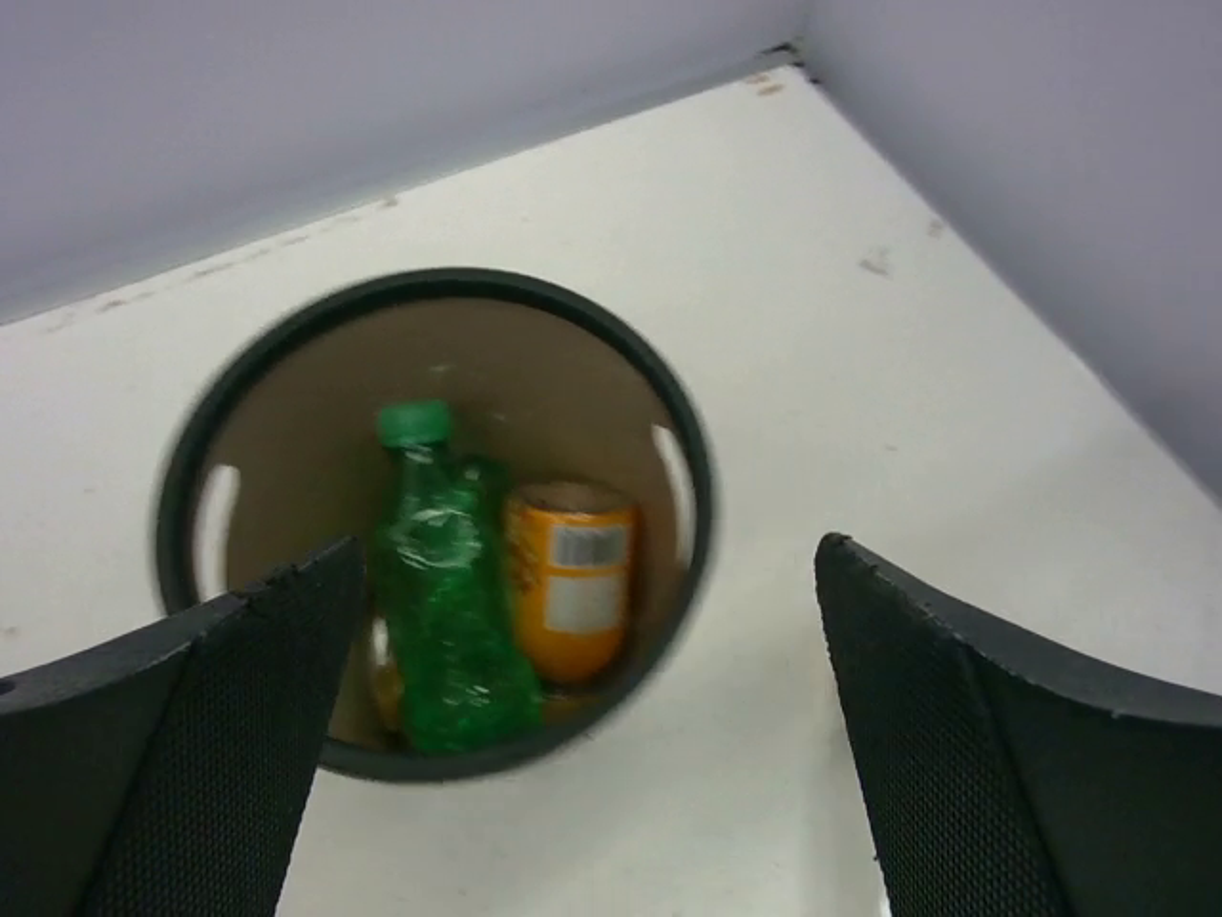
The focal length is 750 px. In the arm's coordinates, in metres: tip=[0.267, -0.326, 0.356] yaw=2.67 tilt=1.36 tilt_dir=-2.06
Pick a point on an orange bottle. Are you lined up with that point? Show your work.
Orange bottle: at (569, 583)
Going straight down, the gripper lands at: (554, 789)
Gap right in the image ≈ 0.001 m
Gap up in the image ≈ 0.067 m
Image right, in the arm's axes = (cos(yaw), sin(yaw)) = (cos(2.67), sin(2.67)) = (-0.891, 0.454)
Image up, in the arm's axes = (-sin(yaw), cos(yaw)) = (-0.454, -0.891)
Move = gap right * image right + gap up * image up = 0.001 * (-0.891, 0.454) + 0.067 * (-0.454, -0.891) = (-0.031, -0.059) m
Goal = tip + move = (0.267, -0.326) + (-0.031, -0.059) = (0.236, -0.385) m
Length of the move = sqrt((-0.031)^2 + (-0.059)^2) = 0.067 m
Lined up (within 0.02 m)? 0.067 >= 0.02, so no
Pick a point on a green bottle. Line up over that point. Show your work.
Green bottle: at (449, 612)
Going straight down, the gripper lands at: (554, 789)
Gap right in the image ≈ -0.049 m
Gap up in the image ≈ 0.048 m
Image right, in the arm's axes = (cos(yaw), sin(yaw)) = (cos(2.67), sin(2.67)) = (-0.891, 0.454)
Image up, in the arm's axes = (-sin(yaw), cos(yaw)) = (-0.454, -0.891)
Move = gap right * image right + gap up * image up = -0.049 * (-0.891, 0.454) + 0.048 * (-0.454, -0.891) = (0.022, -0.065) m
Goal = tip + move = (0.267, -0.326) + (0.022, -0.065) = (0.289, -0.391) m
Length of the move = sqrt(0.022^2 + (-0.065)^2) = 0.069 m
Lined up already (within 0.02 m)? 0.069 >= 0.02, so no
